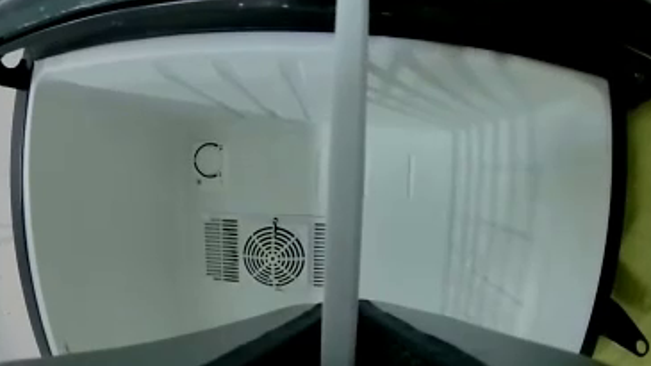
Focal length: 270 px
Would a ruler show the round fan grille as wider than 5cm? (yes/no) yes
